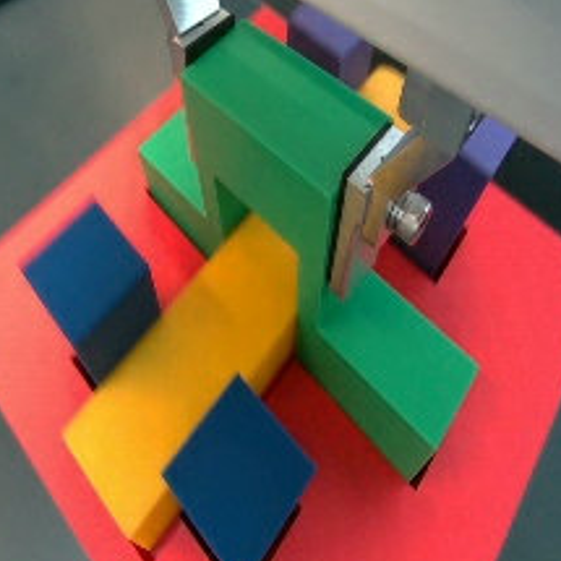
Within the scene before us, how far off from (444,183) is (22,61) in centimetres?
32.2

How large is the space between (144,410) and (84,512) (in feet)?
0.148

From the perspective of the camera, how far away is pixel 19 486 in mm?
197

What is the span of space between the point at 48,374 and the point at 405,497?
0.497 feet

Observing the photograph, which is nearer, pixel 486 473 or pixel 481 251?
pixel 486 473

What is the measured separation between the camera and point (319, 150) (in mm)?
115

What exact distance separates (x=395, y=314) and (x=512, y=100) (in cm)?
9.8

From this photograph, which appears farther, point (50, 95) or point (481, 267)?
point (50, 95)

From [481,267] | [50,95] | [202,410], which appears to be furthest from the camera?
[50,95]

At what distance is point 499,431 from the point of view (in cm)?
17.4

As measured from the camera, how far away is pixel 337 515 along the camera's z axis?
6.15 inches

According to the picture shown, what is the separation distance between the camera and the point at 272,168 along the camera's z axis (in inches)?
4.73

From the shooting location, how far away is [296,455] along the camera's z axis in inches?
4.25

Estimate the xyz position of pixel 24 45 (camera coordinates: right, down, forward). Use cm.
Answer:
(-20.8, -14.4, 31.7)

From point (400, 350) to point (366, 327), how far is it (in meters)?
0.014

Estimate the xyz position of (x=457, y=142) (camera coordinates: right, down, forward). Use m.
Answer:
(0.039, -0.023, 0.091)

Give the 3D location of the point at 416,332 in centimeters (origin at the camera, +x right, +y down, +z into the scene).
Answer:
(5.0, 1.5, 15.4)

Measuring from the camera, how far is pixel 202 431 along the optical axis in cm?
10.8

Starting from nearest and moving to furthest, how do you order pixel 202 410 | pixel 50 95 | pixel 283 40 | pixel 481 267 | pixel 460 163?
1. pixel 202 410
2. pixel 460 163
3. pixel 481 267
4. pixel 283 40
5. pixel 50 95

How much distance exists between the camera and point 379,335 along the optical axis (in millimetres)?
154

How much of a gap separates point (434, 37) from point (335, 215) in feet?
0.172

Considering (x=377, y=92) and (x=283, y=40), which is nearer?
(x=377, y=92)

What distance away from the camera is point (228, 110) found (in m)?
0.123
